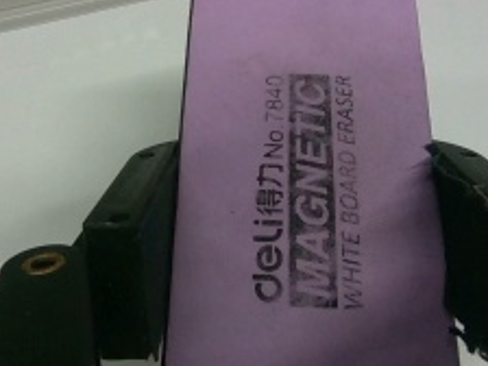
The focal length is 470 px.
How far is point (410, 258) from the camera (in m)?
0.081
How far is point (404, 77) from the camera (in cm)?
9.3
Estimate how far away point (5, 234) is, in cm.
14.6
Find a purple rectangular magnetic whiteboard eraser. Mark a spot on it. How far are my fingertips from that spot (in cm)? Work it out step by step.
Where the fingertips would meet: at (297, 193), depth ≈ 11.4 cm
Purple rectangular magnetic whiteboard eraser: at (310, 340), depth ≈ 7.4 cm
Forward = object depth - fingertip depth = 7.4 - 11.4 = -4.0 cm
Right of the fingertips ≈ -0.1 cm
Down from the fingertips ≈ 2.1 cm
Total distance = √(forward² + right² + down²) = √((-4.0)² + (-0.1)² + 2.1²) = 4.5 cm
